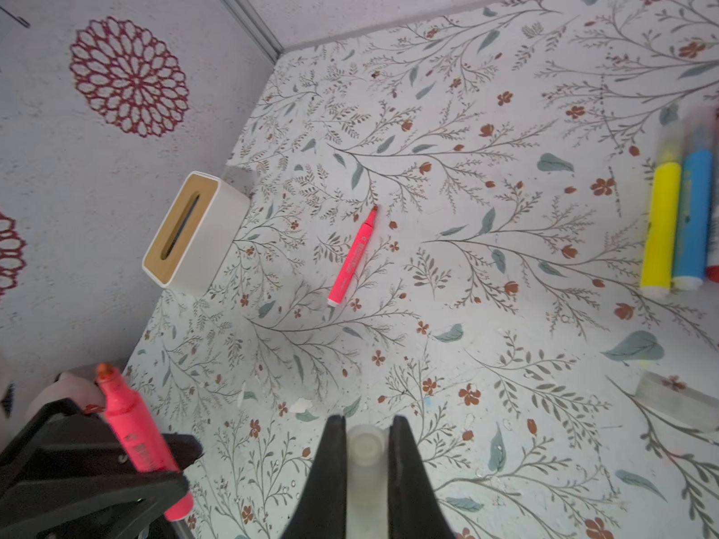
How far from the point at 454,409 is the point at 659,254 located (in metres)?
0.187

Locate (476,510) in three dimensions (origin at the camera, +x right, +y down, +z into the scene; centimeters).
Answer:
(8.9, 17.1, 23.0)

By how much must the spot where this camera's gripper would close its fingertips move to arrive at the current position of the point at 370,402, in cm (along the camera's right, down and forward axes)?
(0.9, 7.5, 20.5)

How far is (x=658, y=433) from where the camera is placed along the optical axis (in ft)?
0.625

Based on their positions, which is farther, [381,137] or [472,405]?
[381,137]

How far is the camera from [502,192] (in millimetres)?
293

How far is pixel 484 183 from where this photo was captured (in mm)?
307

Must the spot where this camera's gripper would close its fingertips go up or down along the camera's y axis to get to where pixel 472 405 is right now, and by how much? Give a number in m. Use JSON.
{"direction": "down", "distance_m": 0.058}

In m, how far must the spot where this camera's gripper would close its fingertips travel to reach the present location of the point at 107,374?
0.126

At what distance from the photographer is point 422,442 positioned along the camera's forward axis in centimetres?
26.4

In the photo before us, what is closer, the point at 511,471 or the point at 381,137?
the point at 511,471

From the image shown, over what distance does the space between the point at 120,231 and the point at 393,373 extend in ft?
1.895

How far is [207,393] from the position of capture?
42.9 centimetres

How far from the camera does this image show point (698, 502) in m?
0.174

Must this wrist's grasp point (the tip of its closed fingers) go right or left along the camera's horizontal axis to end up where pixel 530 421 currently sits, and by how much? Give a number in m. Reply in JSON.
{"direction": "right", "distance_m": 0.128}

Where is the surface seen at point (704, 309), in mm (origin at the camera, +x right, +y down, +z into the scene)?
(233, 25, 195)

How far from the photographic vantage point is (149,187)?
59.1cm

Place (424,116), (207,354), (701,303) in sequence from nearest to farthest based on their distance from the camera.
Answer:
(701,303), (424,116), (207,354)

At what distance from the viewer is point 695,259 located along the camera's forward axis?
195 mm

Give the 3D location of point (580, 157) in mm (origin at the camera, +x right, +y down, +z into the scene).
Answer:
(202, -96, 265)

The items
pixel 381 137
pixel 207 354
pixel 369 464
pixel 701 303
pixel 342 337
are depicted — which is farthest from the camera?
pixel 207 354

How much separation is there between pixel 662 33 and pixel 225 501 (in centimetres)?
62.8

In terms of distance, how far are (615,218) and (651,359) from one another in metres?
0.103

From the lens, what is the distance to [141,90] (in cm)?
54.4

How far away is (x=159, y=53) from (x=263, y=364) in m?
0.562

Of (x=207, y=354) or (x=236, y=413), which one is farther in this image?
(x=207, y=354)

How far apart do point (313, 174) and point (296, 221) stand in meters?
0.073
